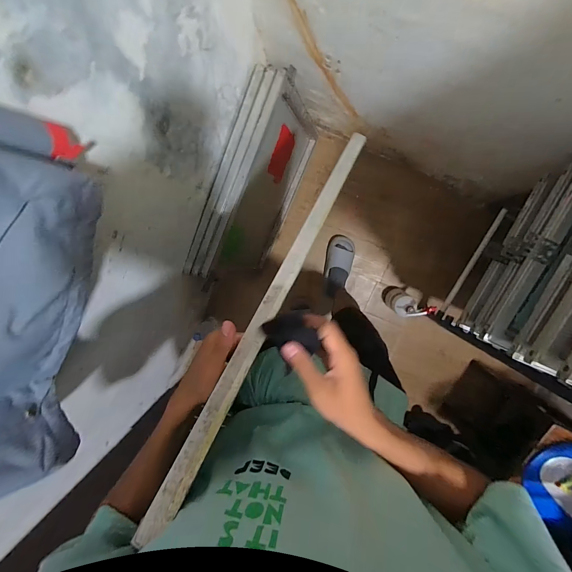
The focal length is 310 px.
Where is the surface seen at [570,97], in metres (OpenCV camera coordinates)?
(0.559, -0.371, 0.602)

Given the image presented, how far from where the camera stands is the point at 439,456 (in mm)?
372

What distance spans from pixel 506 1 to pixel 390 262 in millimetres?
991

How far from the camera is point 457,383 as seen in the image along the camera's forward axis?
142.6cm

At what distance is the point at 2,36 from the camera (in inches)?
12.30

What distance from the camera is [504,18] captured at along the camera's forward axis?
0.52 meters

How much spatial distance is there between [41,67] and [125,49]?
0.15 metres

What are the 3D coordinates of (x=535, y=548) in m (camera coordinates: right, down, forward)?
(0.241, 0.253, 0.295)

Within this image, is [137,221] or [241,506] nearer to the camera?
[241,506]

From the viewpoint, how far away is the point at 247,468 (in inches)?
12.88

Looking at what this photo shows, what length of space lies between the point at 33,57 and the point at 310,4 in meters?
0.59

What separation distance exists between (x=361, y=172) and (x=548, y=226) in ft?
2.52

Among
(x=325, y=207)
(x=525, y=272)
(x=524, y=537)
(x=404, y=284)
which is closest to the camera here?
(x=524, y=537)

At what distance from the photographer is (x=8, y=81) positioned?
0.33 meters

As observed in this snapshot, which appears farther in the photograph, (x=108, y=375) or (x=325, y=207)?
(x=108, y=375)

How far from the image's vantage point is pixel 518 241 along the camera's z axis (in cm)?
77.4

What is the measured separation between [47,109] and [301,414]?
51.4 centimetres

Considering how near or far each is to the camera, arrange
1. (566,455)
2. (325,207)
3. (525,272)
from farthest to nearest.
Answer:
(566,455) > (525,272) > (325,207)

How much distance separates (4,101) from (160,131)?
30.7 centimetres

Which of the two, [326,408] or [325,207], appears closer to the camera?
[326,408]

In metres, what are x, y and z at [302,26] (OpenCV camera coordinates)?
(0.039, -0.636, 0.749)

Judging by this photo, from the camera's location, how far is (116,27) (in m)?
0.43

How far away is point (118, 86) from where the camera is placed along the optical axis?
1.554ft
